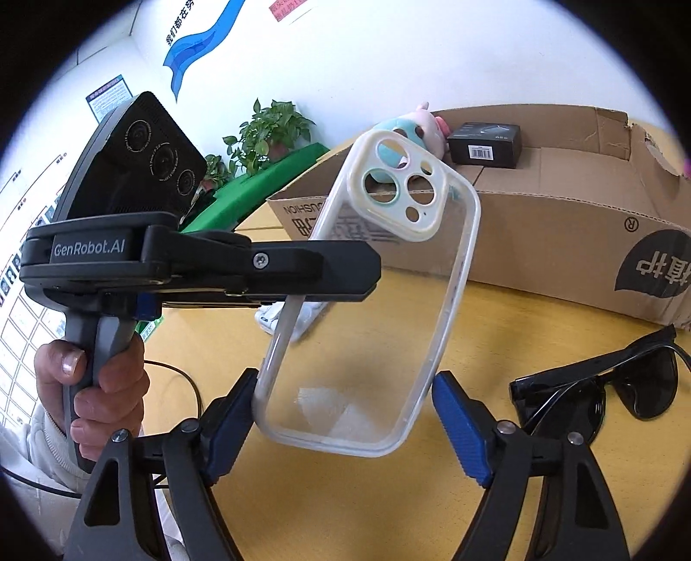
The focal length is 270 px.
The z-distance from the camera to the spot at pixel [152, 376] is 32.7 cm.
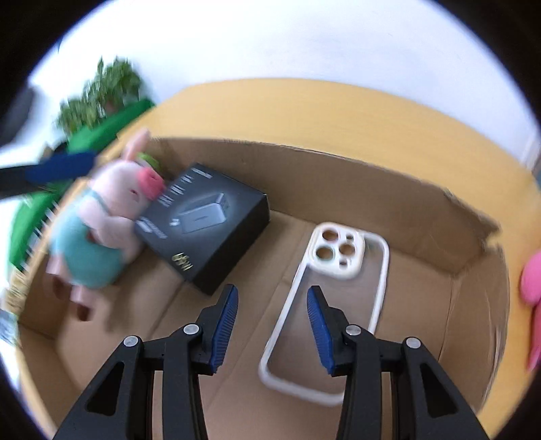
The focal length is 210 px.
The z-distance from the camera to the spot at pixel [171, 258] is 15.1 cm.
